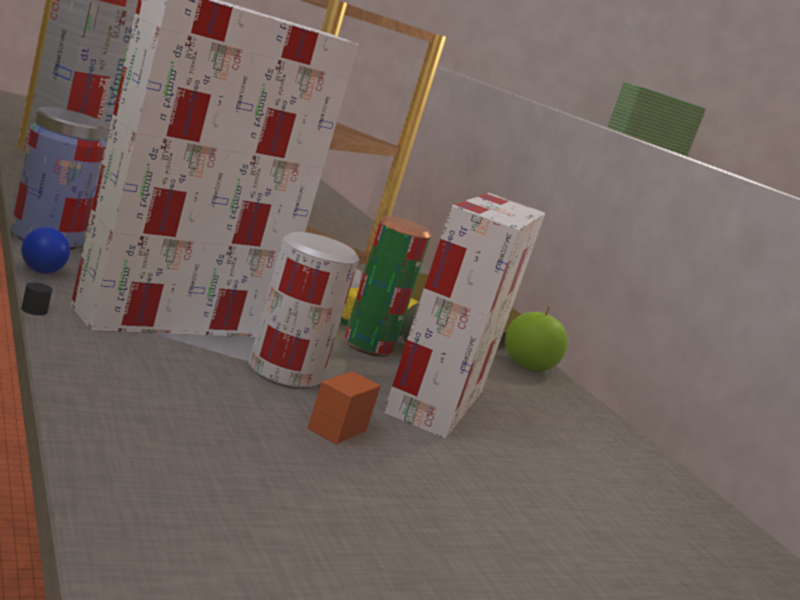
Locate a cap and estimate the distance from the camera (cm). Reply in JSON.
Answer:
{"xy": [36, 299], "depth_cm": 77.4}

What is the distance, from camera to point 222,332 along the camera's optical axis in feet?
2.822

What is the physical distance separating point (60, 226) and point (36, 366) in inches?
11.13

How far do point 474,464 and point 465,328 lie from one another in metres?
0.111

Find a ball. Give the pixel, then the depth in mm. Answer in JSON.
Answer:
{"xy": [45, 250], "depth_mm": 853}

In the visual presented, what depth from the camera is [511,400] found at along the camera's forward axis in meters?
0.938

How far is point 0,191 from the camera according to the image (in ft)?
3.636

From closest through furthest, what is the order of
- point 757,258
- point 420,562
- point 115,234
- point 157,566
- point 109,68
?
point 157,566 < point 420,562 < point 115,234 < point 109,68 < point 757,258

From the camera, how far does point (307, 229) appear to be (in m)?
1.319

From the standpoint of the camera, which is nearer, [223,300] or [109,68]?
[223,300]

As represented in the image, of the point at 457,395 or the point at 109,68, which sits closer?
the point at 457,395

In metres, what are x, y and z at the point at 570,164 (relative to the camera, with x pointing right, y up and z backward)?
(0.265, 0.211, -1.457)

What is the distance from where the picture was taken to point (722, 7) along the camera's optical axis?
9.905 ft

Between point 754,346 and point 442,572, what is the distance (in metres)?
0.650

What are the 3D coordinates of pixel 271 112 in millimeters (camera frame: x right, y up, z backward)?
(-110, 160, -800)

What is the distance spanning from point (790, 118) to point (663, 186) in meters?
2.007

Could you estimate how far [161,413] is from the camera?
0.681 meters

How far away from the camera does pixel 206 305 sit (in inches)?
33.01

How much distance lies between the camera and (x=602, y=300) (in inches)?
52.96
